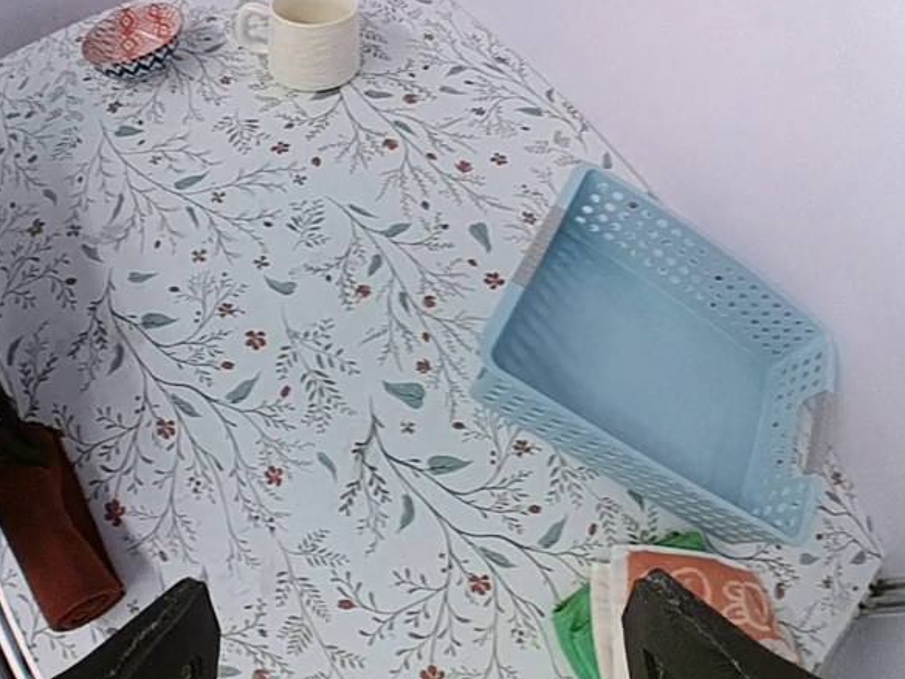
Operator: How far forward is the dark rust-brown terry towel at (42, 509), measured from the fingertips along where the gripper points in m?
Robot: 0.140 meters
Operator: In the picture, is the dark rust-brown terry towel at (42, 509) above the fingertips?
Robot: Yes
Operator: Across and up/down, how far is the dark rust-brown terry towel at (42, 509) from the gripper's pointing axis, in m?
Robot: 0.244 meters left, 0.130 meters down
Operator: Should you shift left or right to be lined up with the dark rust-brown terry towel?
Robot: Left
